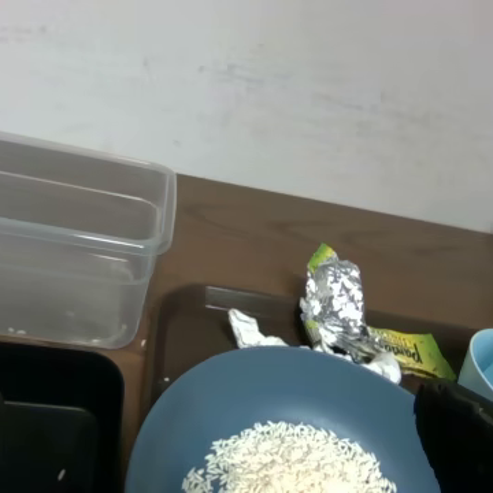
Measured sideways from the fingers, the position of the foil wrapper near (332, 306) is 100 mm right.
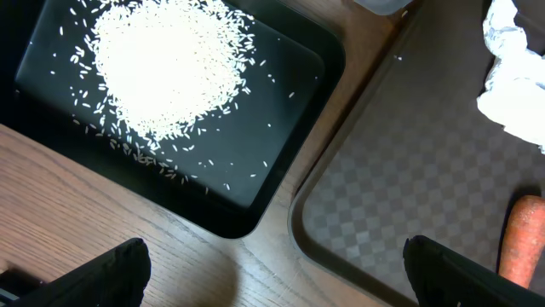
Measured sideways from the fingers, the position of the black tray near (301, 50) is 24 mm right.
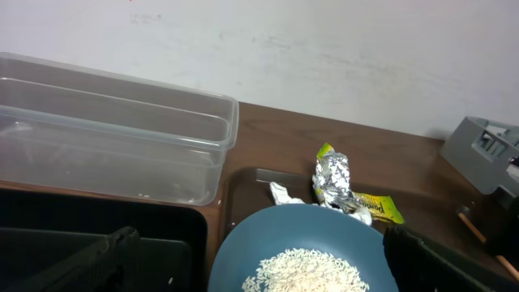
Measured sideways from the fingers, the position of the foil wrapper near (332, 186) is 97 mm right.
